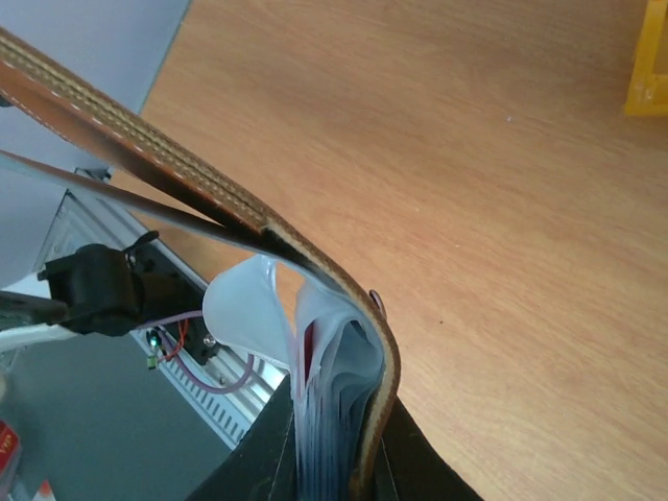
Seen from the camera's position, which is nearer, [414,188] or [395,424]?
[395,424]

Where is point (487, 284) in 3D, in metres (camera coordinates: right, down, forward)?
(0.137, 0.032, 0.357)

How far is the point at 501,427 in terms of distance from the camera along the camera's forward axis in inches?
13.39

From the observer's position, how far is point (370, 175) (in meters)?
0.422

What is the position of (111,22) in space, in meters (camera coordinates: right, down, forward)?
(-0.319, -0.327, 0.589)

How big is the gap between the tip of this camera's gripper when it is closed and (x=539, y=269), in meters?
0.300

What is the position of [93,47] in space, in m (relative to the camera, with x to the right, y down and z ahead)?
(-0.345, -0.291, 0.590)

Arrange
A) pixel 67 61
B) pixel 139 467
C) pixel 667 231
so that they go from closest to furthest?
pixel 667 231 → pixel 139 467 → pixel 67 61

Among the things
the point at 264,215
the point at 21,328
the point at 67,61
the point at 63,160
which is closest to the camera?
the point at 264,215

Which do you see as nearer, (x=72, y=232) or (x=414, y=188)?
(x=414, y=188)

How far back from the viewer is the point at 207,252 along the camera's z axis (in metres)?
0.516

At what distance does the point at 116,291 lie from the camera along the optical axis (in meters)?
0.408

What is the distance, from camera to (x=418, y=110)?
15.97 inches

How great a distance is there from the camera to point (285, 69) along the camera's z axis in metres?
0.489

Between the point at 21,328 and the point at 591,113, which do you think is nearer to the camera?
the point at 591,113

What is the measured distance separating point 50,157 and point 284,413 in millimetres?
693

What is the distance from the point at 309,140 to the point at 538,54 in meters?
0.237

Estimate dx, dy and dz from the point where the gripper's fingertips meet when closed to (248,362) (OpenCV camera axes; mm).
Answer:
(-92, 94, 362)

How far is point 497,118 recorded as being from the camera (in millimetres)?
369

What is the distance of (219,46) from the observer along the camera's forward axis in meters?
0.547

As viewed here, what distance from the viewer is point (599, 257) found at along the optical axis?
1.052 feet

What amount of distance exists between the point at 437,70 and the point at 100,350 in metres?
0.575

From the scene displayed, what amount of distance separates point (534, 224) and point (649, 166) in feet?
0.298

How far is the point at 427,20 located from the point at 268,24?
20.7cm

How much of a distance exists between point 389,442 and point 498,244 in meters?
0.327

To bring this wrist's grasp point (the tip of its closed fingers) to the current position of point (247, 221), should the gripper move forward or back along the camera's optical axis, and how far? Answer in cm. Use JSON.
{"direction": "back", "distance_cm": 4.2}

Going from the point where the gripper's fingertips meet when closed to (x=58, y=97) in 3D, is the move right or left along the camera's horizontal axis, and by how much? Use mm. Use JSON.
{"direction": "left", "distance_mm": 32}
